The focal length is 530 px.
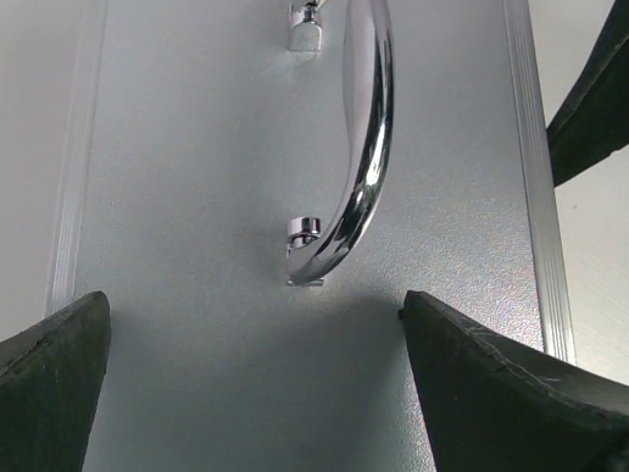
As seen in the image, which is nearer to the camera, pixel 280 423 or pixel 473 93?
pixel 280 423

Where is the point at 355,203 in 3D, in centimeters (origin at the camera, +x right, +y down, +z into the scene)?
(0.8, -0.7, 10.8)

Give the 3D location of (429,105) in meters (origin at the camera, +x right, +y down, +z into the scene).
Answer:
(0.036, -0.041, 0.170)

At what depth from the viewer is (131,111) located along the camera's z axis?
0.161m

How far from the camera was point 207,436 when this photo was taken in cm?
13.7

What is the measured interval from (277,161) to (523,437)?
0.102m

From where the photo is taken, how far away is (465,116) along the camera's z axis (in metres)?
0.170

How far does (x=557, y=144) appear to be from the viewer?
0.185 meters

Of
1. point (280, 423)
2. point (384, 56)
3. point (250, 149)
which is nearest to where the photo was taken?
point (384, 56)

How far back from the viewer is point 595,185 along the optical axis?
1.150 ft

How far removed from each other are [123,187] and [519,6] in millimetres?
141

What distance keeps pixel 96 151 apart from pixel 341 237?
0.089 m

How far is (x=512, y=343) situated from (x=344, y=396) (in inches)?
2.06

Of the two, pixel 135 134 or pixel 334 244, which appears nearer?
pixel 334 244

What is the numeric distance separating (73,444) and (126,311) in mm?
39

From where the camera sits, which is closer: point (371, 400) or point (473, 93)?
point (371, 400)

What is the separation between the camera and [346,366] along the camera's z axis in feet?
0.477

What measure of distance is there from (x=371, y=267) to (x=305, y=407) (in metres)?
0.044

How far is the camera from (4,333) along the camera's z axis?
0.957ft

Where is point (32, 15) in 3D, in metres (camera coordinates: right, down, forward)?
(-0.198, -0.155, 0.353)

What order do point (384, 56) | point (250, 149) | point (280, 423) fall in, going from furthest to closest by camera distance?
point (250, 149)
point (280, 423)
point (384, 56)

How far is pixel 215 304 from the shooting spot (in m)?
0.146

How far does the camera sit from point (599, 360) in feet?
1.049
